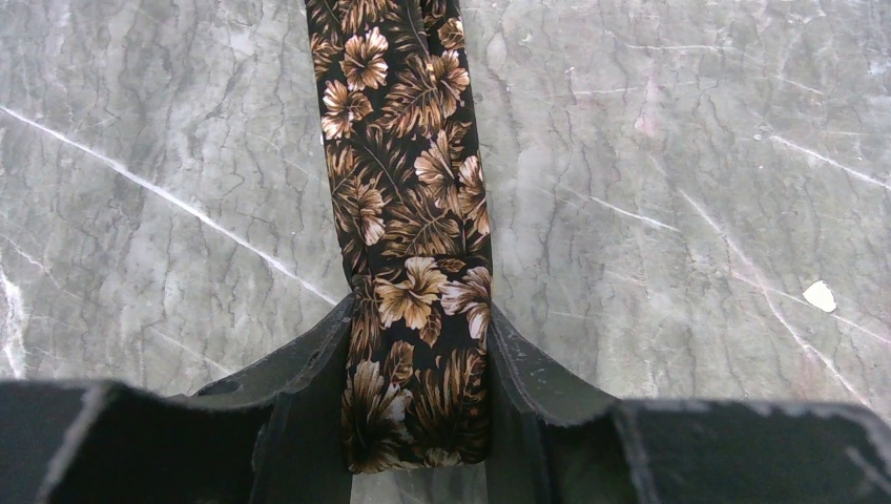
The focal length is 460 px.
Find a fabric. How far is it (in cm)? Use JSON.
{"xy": [385, 42], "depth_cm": 17.0}
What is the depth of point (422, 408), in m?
0.117
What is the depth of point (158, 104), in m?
0.183
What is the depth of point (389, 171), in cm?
15.8
